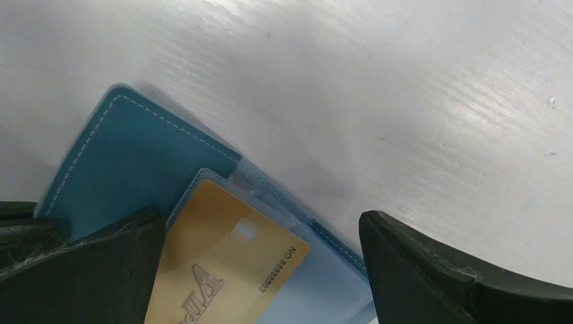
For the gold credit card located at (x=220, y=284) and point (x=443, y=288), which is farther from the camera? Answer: the gold credit card located at (x=220, y=284)
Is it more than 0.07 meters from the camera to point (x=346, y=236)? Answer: yes
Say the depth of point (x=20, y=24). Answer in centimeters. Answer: 13.6 centimeters
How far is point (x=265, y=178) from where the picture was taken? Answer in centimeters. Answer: 16.0 centimeters
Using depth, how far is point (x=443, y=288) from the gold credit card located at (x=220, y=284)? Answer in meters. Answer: 0.099 meters
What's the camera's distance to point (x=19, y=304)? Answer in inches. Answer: 2.3 inches
